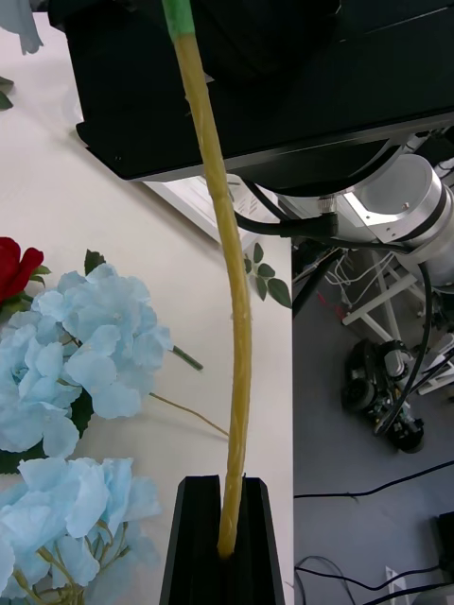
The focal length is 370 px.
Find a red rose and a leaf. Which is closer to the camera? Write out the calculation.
Red rose: at (13, 274), depth ≈ 31.3 cm
Leaf: at (279, 290), depth ≈ 72.5 cm
Comparison: 31.3 < 72.5
Closer: red rose
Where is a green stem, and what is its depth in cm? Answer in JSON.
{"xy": [193, 362], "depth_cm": 46.6}
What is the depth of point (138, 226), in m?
0.553
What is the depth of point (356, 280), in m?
3.399
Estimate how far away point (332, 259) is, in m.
1.153
